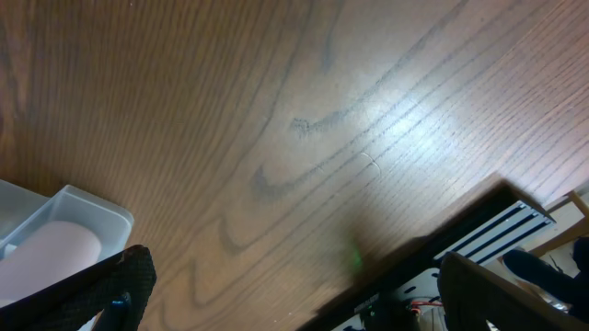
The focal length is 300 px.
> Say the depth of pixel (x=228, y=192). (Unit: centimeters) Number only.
28.0
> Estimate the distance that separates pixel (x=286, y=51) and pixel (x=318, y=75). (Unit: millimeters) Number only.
28
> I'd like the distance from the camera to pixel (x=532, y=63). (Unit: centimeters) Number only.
20.9
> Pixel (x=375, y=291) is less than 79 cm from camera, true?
Yes
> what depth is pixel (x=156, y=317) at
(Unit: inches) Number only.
16.7
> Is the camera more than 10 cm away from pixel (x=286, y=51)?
Yes
